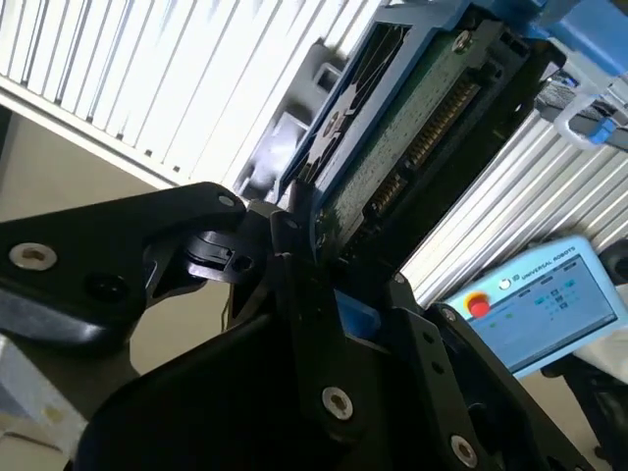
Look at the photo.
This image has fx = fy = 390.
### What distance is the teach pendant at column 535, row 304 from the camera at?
58.3 centimetres

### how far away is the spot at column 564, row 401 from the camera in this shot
194.9 centimetres

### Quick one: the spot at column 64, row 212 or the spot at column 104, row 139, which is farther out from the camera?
the spot at column 104, row 139

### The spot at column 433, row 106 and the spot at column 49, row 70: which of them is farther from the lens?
the spot at column 49, row 70

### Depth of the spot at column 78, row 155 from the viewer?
140.8 centimetres

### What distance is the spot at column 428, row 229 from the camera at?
11.4 centimetres

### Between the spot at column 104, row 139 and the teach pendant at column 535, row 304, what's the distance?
65.9 centimetres

